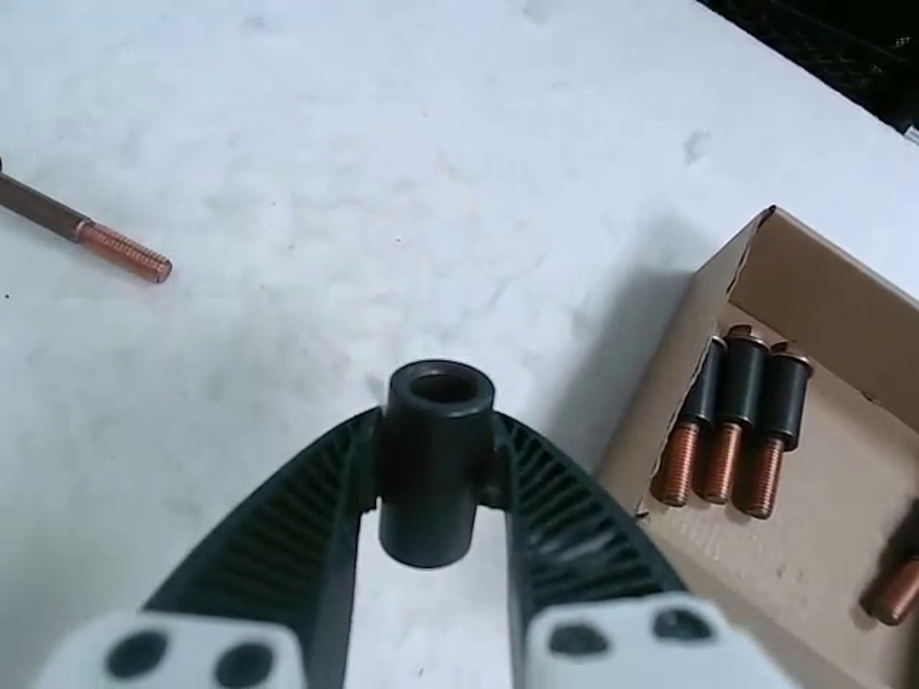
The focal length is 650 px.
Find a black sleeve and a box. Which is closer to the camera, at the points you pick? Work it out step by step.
Black sleeve: at (435, 467), depth ≈ 11.9 cm
Box: at (824, 294), depth ≈ 25.9 cm
Comparison: 11.9 < 25.9
Closer: black sleeve
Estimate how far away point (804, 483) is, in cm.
25.2
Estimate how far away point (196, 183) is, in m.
0.240
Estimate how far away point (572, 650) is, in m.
0.074
